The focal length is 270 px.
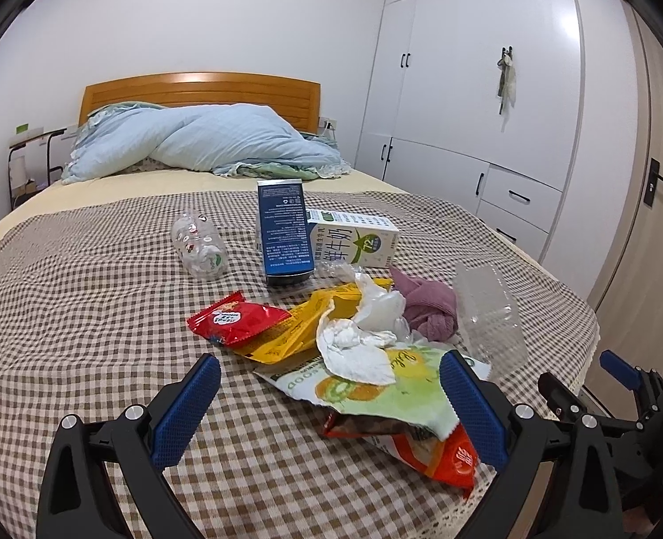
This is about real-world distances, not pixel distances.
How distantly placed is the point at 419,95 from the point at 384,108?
0.38 m

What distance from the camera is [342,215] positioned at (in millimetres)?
460

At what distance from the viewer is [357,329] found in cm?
23.4

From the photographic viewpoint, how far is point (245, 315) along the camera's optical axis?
24.8 centimetres

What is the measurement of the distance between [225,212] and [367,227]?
0.35 meters

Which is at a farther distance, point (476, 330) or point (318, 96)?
point (318, 96)

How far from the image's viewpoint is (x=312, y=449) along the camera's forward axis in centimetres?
16.8

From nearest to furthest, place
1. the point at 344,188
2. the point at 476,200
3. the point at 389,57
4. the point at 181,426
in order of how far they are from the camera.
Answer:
the point at 181,426
the point at 344,188
the point at 476,200
the point at 389,57

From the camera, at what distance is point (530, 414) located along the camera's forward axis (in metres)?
0.06

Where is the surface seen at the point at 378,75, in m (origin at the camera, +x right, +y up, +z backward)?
(0.385, 1.584, -1.796)

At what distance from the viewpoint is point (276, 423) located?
18.2 cm

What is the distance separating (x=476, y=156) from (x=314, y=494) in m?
1.53

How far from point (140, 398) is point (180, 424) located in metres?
0.15

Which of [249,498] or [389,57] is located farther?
[389,57]

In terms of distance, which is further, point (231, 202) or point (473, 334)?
point (231, 202)

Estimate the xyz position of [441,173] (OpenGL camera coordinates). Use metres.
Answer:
(0.652, 0.574, -1.453)

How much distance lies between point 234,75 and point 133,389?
1.96 m

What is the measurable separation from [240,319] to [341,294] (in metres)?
0.10

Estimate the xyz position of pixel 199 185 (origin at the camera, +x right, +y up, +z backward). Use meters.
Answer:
(-0.452, 0.291, -0.830)

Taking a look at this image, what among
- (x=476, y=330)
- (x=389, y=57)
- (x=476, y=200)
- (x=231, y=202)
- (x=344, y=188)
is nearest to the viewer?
(x=476, y=330)

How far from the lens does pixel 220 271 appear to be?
36.5 cm

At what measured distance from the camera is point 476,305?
23.8 centimetres

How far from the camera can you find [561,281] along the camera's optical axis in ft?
2.90
